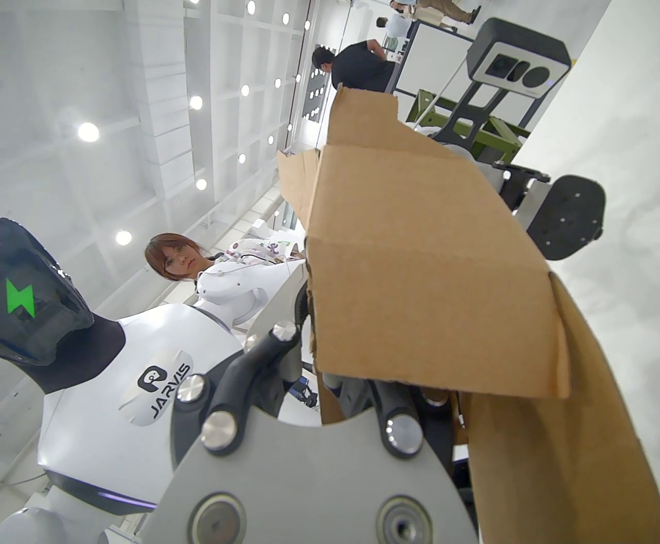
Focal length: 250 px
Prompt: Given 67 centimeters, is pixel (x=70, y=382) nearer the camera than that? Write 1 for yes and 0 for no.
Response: 1

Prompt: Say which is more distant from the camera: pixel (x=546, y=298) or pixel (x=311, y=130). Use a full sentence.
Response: Checking pixel (x=546, y=298) against pixel (x=311, y=130), the farther from the camera turns out to be pixel (x=311, y=130).

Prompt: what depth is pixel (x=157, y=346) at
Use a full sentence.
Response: Seen from the camera, pixel (x=157, y=346) lies at a depth of 35.1 centimeters.

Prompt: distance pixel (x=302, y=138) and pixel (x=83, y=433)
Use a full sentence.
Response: In the real scene, pixel (x=302, y=138) and pixel (x=83, y=433) are separated by 715.4 centimeters, point to point.

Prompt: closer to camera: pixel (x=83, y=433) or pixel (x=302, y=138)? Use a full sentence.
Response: Between pixel (x=83, y=433) and pixel (x=302, y=138), the lens is nearest to pixel (x=83, y=433).

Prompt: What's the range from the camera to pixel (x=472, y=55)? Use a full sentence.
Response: The camera sees pixel (x=472, y=55) at a depth of 17.3 centimeters.

